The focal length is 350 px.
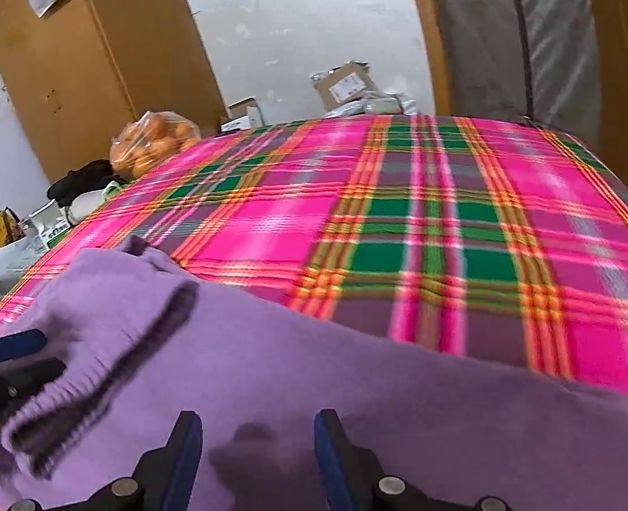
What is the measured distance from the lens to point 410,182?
330 millimetres

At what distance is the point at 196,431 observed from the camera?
9.7cm

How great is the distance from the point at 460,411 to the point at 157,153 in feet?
3.276

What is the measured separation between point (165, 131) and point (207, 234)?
76.5 cm

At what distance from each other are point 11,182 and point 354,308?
1857 mm

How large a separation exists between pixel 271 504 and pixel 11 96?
2005 millimetres

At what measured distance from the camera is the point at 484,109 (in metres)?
1.396

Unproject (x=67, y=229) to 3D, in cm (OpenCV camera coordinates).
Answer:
(-63.8, -10.0, 75.7)

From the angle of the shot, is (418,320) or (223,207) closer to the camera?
(418,320)

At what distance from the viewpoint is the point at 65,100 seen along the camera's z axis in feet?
3.528

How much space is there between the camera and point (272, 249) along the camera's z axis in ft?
0.873

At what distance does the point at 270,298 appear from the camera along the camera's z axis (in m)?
0.217

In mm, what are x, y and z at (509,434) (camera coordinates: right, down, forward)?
(77, 61, 105)

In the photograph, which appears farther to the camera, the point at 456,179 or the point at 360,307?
the point at 456,179

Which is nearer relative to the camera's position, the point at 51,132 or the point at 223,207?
the point at 223,207

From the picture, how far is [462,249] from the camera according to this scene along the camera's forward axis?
0.227 metres

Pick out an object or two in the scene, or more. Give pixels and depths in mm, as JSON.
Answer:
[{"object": "ribbed cuff", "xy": [63, 413], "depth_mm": 136}, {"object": "wardrobe", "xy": [80, 59], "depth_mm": 944}]

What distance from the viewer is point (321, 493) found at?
101mm
